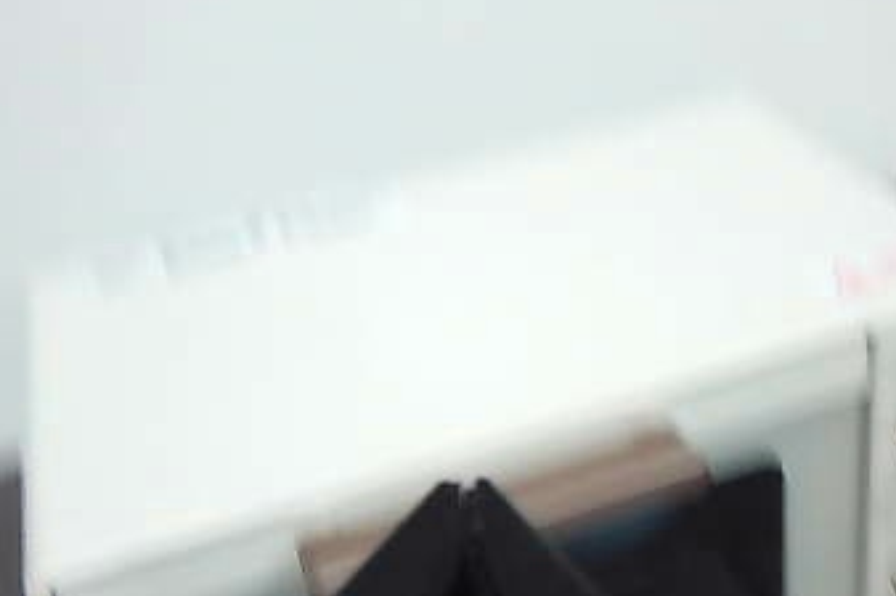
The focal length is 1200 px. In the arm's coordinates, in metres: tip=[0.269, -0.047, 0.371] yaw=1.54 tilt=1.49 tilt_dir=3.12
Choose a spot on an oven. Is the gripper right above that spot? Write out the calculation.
Oven: pixel (523, 358)
Going straight down, the gripper lands: below the picture
Offset right in the picture ≈ 0.004 m
Offset up in the picture ≈ 0.284 m
Picture right, in the arm's axes = (cos(yaw), sin(yaw)) = (cos(1.54), sin(1.54)) = (0.031, 1.000)
Picture up, in the arm's axes = (-sin(yaw), cos(yaw)) = (-1.000, 0.031)
Move = offset right × picture right + offset up × picture up = 0.004 × (0.031, 1.000) + 0.284 × (-1.000, 0.031) = (-0.284, 0.013) m
New position = tip + move = (0.269, -0.047) + (-0.284, 0.013) = (-0.015, -0.034) m
Distance to move = √((-0.284)² + 0.013²) = 0.284 m
Lined up (within 0.02 m)? 0.284 ≥ 0.02, so no
